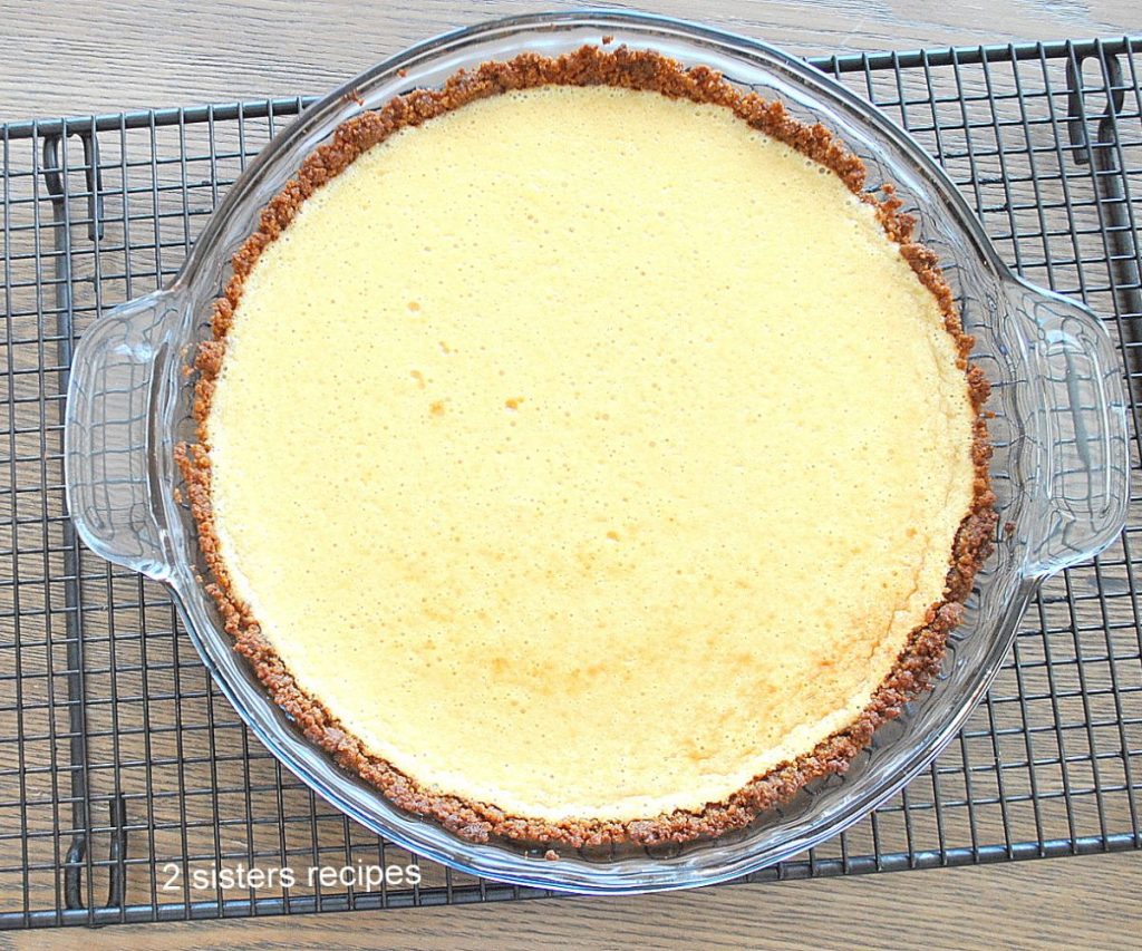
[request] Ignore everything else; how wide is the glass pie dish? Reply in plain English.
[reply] It's about 0.290 meters across.
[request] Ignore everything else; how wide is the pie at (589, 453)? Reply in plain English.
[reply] It's about 0.223 meters across.
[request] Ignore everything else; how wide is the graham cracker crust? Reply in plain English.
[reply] It's about 0.223 meters across.
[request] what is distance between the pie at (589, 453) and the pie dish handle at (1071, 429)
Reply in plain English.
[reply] roughly 0.132 meters
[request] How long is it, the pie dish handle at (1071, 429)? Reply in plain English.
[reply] I make the pie dish handle at (1071, 429) about 0.072 meters.
